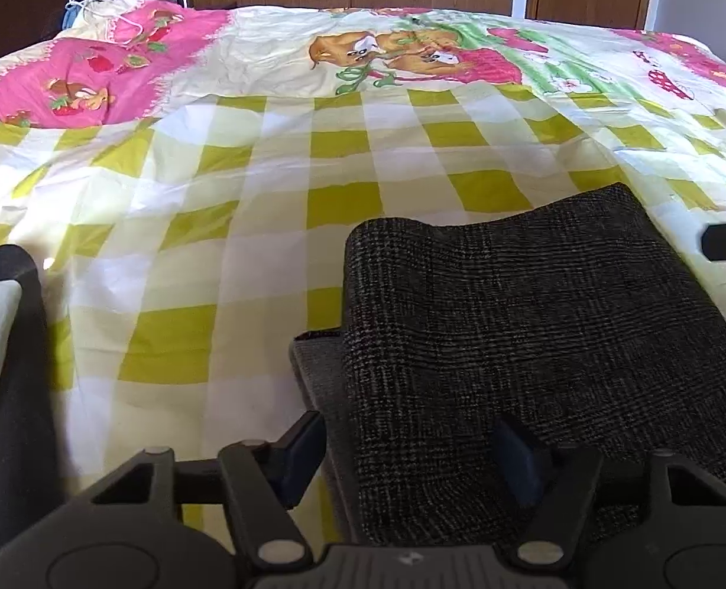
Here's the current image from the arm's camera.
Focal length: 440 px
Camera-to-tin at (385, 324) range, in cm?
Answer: no tin in view
what depth is the dark plaid pants at (531, 335) at
In cm, please.
Answer: 18.4
Tell me the distance between the camera and the bed at (228, 217). In cm, please.
Answer: 32.3
